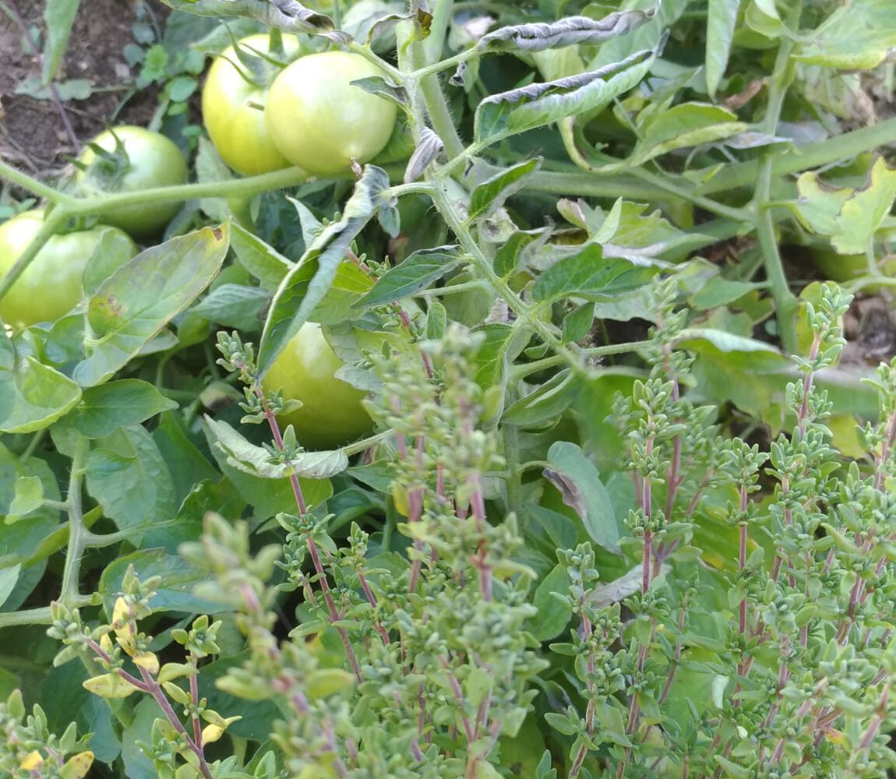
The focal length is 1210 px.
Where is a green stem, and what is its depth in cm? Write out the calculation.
Position in the image: (765, 195)
Edge pixels: (787, 351), (795, 5)
Apparent span = sqrt((795 - 787)**2 + (351 - 5)**2) = 346 px
Actual span ~ 16.7 cm
Depth = focal length * actual span / apparent span = 1210 * 16.7 / 346 = 58.4 cm
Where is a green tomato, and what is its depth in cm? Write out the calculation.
Position in the image: (242, 108)
Edge pixels: (240, 171), (251, 35)
Apparent span = sqrt((251 - 240)**2 + (171 - 35)**2) = 136 px
Actual span ~ 6.7 cm
Depth = focal length * actual span / apparent span = 1210 * 6.7 / 136 = 59.6 cm
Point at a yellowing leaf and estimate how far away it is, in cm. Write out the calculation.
Position in the image: (109, 686)
Edge pixels: (83, 683), (136, 689)
Apparent span = sqrt((136 - 83)**2 + (689 - 683)**2) = 53 px
Actual span ~ 1.6 cm
Depth = focal length * actual span / apparent span = 1210 * 1.6 / 53 = 36.5 cm
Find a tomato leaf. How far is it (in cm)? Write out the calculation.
Position in the image: (317, 269)
Edge pixels: (258, 375), (382, 170)
Apparent span = sqrt((382 - 258)**2 + (375 - 170)**2) = 240 px
Actual span ~ 7.7 cm
Depth = focal length * actual span / apparent span = 1210 * 7.7 / 240 = 38.8 cm
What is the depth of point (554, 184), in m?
0.59
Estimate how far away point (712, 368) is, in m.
0.55
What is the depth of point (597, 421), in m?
0.51
